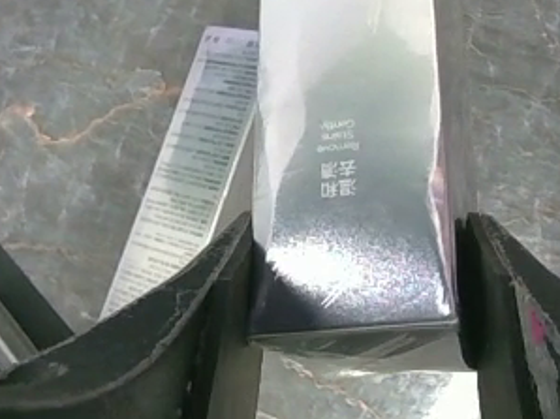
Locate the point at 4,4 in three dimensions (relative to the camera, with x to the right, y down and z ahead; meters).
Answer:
(-0.177, -0.133, 0.488)

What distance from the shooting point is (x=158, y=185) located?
0.328 m

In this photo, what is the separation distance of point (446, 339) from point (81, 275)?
29.7 cm

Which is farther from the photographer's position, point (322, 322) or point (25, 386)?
point (322, 322)

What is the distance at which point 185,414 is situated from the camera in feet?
0.291

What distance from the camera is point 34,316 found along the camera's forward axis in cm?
40.1

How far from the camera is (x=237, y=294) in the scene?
11.7 centimetres

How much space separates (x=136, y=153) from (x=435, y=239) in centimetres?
29.2

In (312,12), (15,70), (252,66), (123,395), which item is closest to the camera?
(123,395)

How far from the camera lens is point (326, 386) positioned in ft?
1.004

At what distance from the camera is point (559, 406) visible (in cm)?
7.5

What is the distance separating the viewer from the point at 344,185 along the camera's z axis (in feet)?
0.426

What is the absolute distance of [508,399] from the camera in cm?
10.5

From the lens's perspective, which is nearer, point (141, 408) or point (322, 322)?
point (141, 408)

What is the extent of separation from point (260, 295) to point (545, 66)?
20.8 cm

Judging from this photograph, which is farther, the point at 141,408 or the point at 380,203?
the point at 380,203

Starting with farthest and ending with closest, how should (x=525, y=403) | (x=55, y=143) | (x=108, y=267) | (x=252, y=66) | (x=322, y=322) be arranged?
(x=55, y=143)
(x=108, y=267)
(x=252, y=66)
(x=322, y=322)
(x=525, y=403)

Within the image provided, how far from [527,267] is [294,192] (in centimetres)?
4.4

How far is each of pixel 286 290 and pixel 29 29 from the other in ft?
1.294

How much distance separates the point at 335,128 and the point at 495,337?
47 mm

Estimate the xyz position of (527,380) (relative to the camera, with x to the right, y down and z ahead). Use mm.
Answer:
(31, 21, 91)

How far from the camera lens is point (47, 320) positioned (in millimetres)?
395

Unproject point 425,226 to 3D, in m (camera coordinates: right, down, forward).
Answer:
(0.024, 0.003, 0.122)
